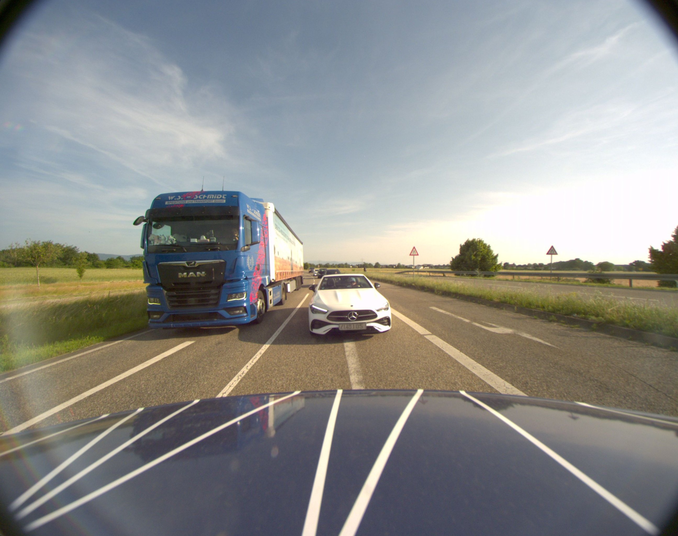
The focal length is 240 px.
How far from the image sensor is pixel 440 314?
319 inches

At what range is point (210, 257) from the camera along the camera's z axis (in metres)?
5.58

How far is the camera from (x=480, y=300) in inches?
377

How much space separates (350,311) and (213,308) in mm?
3230

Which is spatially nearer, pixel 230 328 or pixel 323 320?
pixel 323 320

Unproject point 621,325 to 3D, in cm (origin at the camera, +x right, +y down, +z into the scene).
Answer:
(612, 118, 518)

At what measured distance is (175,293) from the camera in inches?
218

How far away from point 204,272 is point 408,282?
1525 cm

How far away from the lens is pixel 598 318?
18.4ft

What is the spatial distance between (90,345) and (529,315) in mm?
11383

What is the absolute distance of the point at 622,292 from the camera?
38.4 feet

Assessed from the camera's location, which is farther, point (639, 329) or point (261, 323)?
point (261, 323)

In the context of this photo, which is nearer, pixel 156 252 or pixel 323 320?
pixel 323 320

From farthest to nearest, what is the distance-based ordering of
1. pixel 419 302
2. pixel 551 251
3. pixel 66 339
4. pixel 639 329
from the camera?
pixel 551 251 > pixel 419 302 > pixel 66 339 > pixel 639 329

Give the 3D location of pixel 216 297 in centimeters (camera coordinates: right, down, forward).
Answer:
(-291, 63, 561)

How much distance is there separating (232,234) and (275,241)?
2830 millimetres

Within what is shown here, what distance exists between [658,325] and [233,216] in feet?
30.5

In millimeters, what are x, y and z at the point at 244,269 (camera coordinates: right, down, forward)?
(-2375, -37, 5894)

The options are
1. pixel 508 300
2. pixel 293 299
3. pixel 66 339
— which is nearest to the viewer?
pixel 66 339

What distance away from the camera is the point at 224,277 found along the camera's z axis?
5.60m

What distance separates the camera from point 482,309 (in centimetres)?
855

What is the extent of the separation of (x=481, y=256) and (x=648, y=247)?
14.5 metres

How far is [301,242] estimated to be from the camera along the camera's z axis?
2082cm
